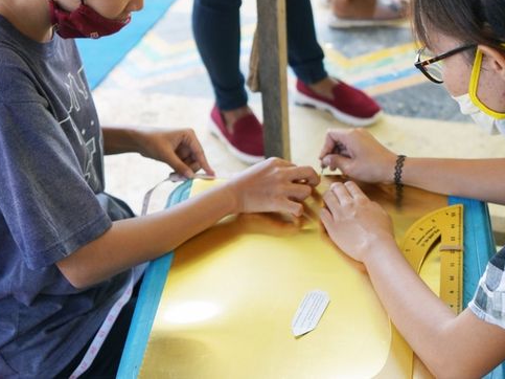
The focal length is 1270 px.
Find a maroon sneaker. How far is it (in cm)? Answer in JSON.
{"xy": [341, 104], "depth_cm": 294.1}
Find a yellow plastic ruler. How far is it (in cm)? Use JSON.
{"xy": [448, 249], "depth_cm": 170.6}
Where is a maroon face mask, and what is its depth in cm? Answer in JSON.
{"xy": [82, 19], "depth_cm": 174.7}
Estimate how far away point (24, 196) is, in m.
1.614
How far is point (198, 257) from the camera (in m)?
1.720
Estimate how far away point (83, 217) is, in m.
1.657
